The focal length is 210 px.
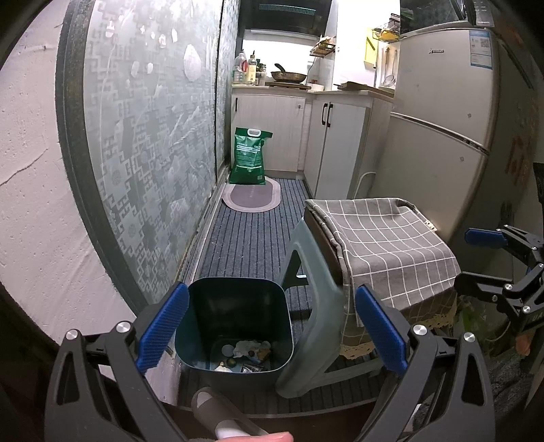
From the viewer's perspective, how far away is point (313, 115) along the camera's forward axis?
132.3 centimetres

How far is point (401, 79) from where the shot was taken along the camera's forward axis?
1.453 feet

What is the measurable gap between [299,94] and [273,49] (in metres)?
0.68

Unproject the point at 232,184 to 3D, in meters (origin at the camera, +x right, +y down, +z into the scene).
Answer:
(-0.272, -0.299, 1.497)

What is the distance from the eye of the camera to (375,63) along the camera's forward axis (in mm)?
1023

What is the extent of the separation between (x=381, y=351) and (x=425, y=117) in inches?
22.99

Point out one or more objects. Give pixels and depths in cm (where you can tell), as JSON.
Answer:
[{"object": "green sack", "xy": [250, 156], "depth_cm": 145.1}, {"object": "patterned sliding glass door", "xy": [146, 136]}, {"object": "dark teal trash bin", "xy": [235, 326], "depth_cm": 55.8}, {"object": "grey-green plastic stool", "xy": [313, 340], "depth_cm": 31.8}, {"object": "fridge", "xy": [442, 119]}]

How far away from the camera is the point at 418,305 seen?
0.26m

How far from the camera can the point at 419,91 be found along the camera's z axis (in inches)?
14.84

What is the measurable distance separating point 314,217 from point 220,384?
415mm

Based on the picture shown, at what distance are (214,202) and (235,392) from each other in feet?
3.06

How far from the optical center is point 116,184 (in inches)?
11.60

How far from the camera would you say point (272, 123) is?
141.3cm

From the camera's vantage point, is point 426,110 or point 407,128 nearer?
point 426,110

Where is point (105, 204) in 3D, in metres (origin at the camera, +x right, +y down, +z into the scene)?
(-0.274, -0.035, 0.268)

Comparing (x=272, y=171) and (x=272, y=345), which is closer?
(x=272, y=345)

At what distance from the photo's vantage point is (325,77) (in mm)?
1372

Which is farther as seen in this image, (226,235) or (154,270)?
(226,235)
